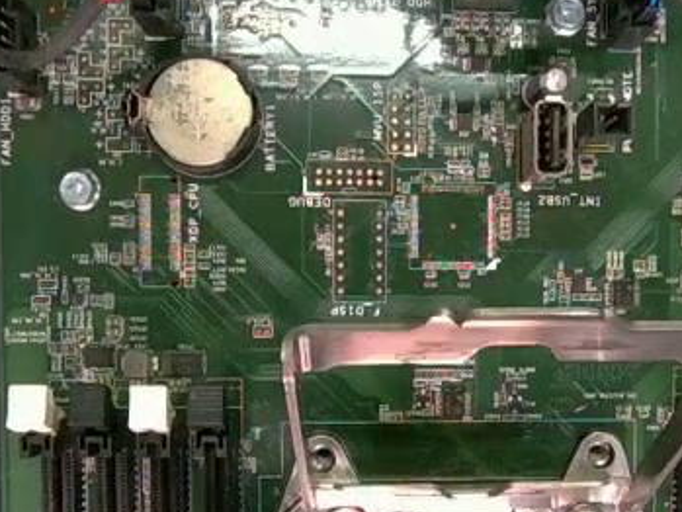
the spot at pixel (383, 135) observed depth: 0.154 m.
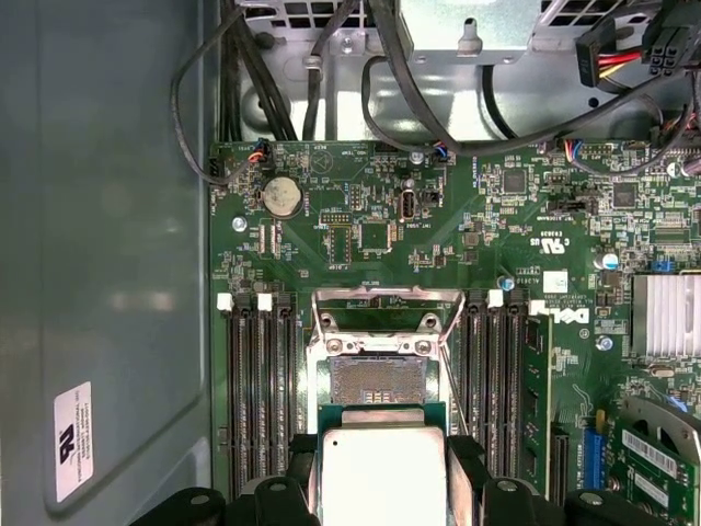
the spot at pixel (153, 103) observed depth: 0.174 m.
